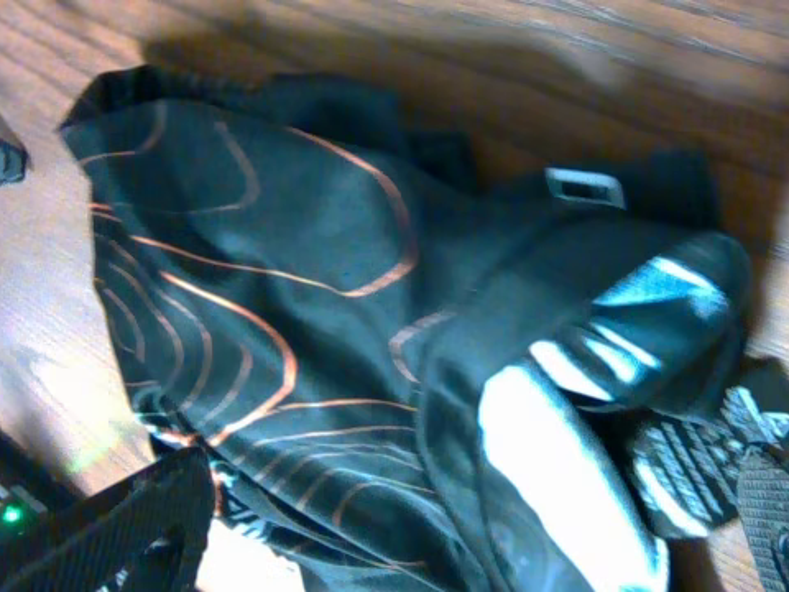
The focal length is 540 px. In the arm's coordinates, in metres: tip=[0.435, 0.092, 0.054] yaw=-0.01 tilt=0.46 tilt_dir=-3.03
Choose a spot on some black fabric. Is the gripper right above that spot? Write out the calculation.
Black fabric: pixel (329, 286)
Going straight down, the gripper lands at: (542, 376)
Gap right in the image ≈ -0.050 m
Gap up in the image ≈ 0.017 m
Image right, in the arm's axes = (cos(yaw), sin(yaw)) = (cos(-0.01), sin(-0.01)) = (1.000, -0.010)
Image up, in the arm's axes = (-sin(yaw), cos(yaw)) = (0.010, 1.000)
Move = gap right × image right + gap up × image up = -0.050 × (1.000, -0.010) + 0.017 × (0.010, 1.000) = (-0.050, 0.018) m
New position = tip + move = (0.435, 0.092) + (-0.050, 0.018) = (0.385, 0.110) m
Length of the move = √((-0.050)² + 0.018²) = 0.053 m
Lined up (within 0.02 m)? 0.053 ≥ 0.02, so no
